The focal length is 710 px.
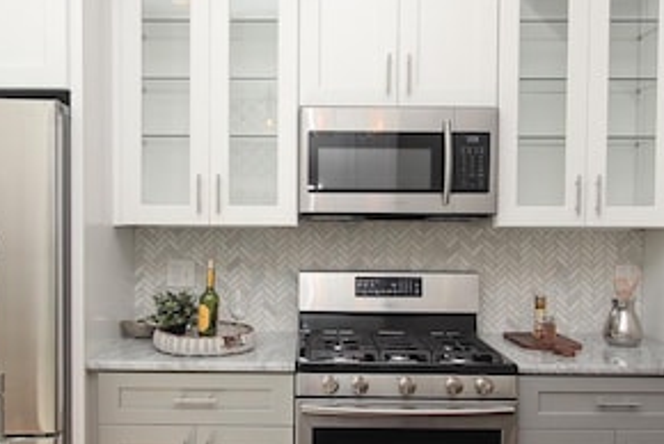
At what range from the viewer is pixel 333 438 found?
240 centimetres

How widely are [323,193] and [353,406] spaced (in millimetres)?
788

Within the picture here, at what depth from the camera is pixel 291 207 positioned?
272 cm

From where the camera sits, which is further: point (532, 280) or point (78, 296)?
point (532, 280)

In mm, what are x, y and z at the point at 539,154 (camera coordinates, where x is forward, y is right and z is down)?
(2802, 784, -255)

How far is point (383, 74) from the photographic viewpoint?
2733mm

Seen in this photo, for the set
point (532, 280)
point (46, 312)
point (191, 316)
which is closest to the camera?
point (46, 312)

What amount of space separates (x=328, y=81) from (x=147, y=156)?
75 centimetres

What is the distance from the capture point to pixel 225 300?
3.03 meters

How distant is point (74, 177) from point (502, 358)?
1.59 m

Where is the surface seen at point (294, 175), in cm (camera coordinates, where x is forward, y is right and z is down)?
(272, -15, -18)

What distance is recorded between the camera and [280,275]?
3039mm

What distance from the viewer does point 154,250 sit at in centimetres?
301

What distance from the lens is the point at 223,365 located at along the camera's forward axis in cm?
243

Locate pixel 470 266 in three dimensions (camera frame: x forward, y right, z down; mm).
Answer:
(3092, 582, 194)

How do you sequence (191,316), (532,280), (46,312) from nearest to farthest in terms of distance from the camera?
(46,312) < (191,316) < (532,280)

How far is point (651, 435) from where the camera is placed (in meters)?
2.48

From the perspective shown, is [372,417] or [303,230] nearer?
[372,417]

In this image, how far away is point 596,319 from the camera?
10.2ft

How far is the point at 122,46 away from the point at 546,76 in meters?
1.61

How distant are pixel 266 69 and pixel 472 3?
81 cm

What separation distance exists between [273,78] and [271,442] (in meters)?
1.34
